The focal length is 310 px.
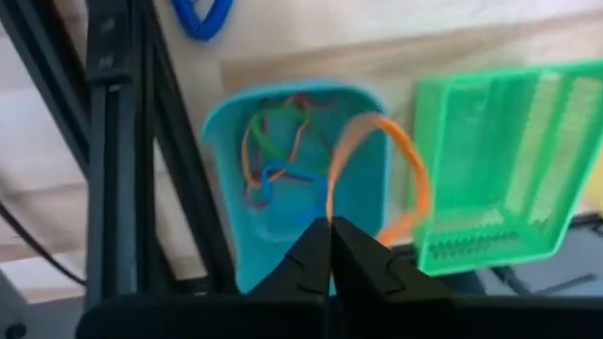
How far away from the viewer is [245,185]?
0.245m

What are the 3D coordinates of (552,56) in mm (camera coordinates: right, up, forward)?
(182, 82, 225)

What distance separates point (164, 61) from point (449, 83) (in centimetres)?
16.8

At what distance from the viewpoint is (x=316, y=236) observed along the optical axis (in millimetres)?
87

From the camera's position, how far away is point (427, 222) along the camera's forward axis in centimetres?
22.1

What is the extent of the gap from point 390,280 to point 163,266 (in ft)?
0.847

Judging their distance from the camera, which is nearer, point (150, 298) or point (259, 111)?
point (150, 298)

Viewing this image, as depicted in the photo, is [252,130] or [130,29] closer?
[130,29]

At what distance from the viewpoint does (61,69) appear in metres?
0.181

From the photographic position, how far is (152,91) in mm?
164

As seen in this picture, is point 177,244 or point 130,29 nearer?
point 130,29

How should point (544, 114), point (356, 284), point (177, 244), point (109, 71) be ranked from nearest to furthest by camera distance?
point (356, 284), point (109, 71), point (544, 114), point (177, 244)

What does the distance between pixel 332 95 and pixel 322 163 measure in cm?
5.4

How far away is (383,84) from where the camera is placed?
225 mm

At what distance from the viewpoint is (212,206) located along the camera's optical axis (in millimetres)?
242

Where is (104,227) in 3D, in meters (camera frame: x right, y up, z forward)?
(-0.081, -0.024, 0.126)

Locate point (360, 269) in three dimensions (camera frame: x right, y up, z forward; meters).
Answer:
(0.013, -0.023, 0.070)

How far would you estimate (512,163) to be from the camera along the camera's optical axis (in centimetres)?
26.1

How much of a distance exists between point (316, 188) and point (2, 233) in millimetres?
258

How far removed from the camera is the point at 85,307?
11.8 centimetres

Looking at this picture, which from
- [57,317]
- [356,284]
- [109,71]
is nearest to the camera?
[356,284]

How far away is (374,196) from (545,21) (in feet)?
0.554

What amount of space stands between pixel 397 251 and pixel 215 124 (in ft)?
0.724
